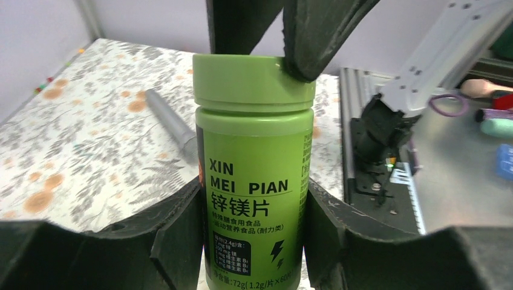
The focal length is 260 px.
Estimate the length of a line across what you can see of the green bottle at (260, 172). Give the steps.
Real size ≈ 4.5 cm
Edges: (199, 172), (308, 172)
Size in pixels = 308 - 199 = 109 px
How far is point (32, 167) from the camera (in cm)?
48.0
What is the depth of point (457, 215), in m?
0.481
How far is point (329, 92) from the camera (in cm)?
68.1
